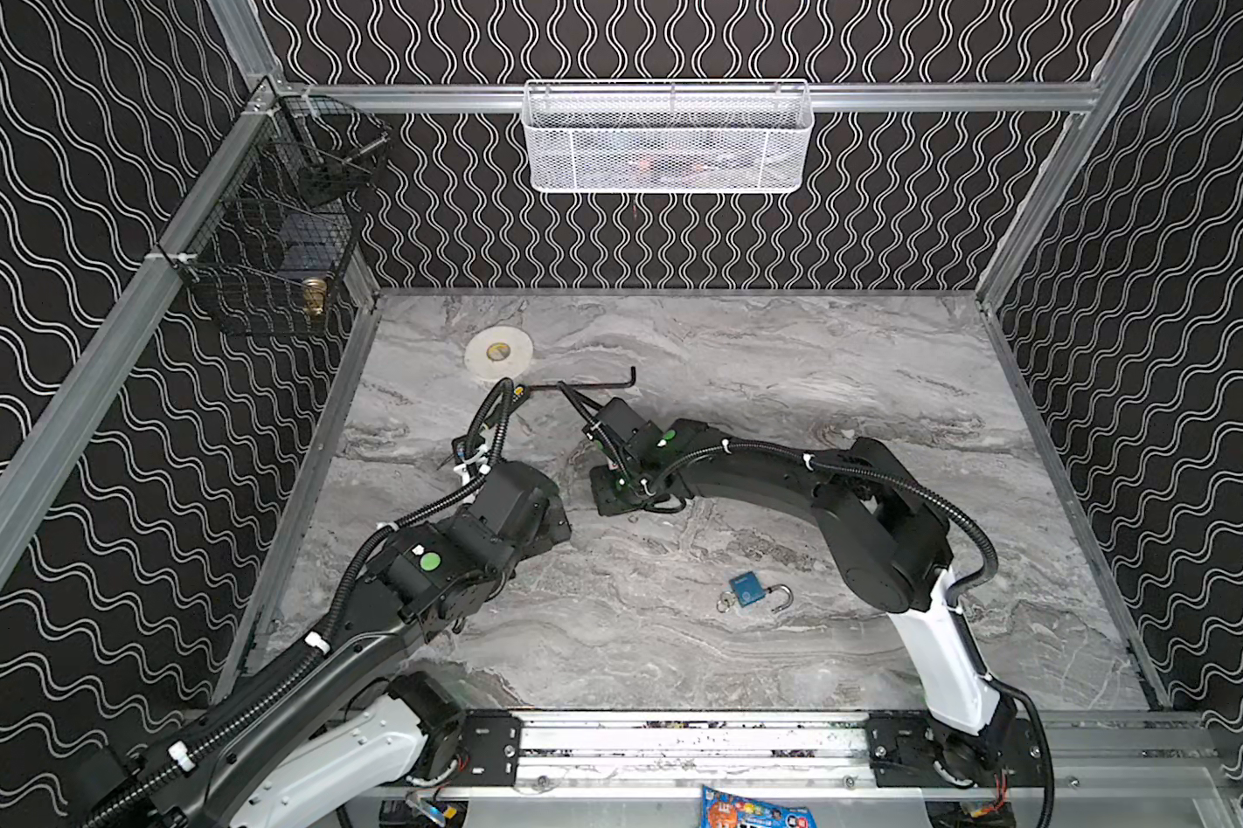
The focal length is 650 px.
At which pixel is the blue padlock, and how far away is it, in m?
(747, 589), 0.874 m
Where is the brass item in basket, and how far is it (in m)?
(315, 289), 0.827 m
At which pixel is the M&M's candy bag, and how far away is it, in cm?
(727, 824), 70.1 cm
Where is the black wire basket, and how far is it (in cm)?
(269, 244), 95.6 cm
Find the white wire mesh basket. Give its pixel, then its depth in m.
(662, 137), 0.615 m
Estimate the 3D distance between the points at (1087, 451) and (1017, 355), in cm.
25.6
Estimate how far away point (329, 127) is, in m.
1.002
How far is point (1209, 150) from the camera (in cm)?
77.1
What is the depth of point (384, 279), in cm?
124.6
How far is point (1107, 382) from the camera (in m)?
0.929
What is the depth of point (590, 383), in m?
1.096
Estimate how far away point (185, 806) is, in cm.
40.0
